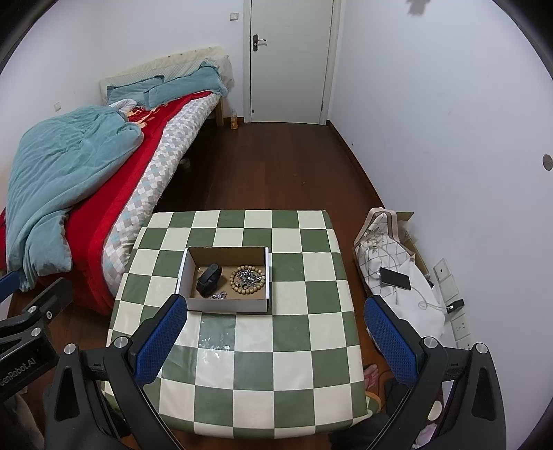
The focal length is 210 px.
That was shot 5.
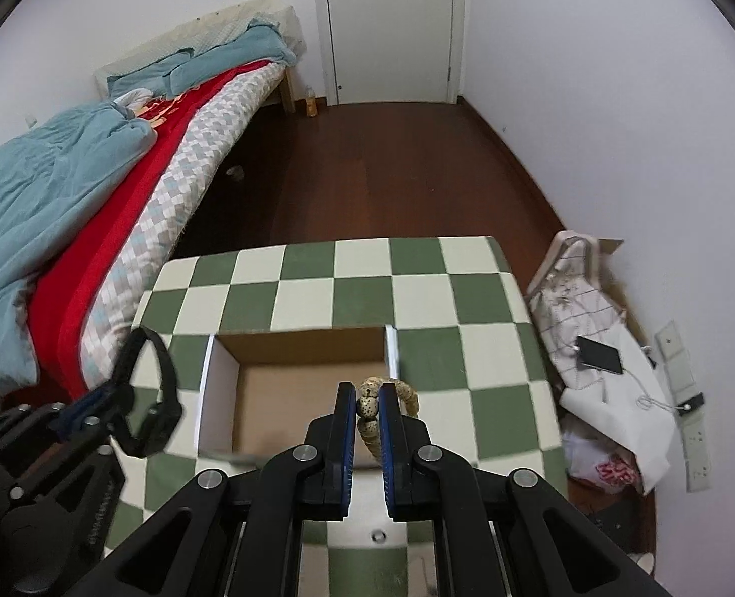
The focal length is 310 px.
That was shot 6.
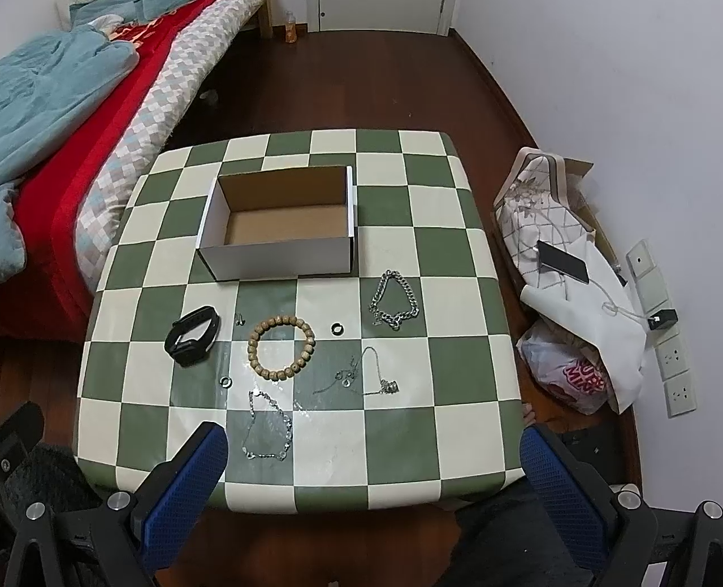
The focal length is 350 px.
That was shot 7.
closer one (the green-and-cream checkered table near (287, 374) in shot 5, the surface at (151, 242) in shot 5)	The green-and-cream checkered table near (287, 374) in shot 5.
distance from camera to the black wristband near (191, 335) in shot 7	37.1 centimeters.
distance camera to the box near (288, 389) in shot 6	30.8 centimeters.
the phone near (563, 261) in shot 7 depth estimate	71.8 centimeters.
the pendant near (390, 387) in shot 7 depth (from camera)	34.9 centimeters.
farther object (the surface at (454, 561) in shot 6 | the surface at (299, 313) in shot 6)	The surface at (299, 313) in shot 6.
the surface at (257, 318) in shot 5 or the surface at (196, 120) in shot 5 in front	The surface at (257, 318) in shot 5.
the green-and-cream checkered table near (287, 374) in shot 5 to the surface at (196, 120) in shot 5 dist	134.1 centimeters.
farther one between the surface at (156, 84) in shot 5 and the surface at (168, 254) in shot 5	The surface at (156, 84) in shot 5.
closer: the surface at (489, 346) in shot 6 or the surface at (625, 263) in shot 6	The surface at (489, 346) in shot 6.
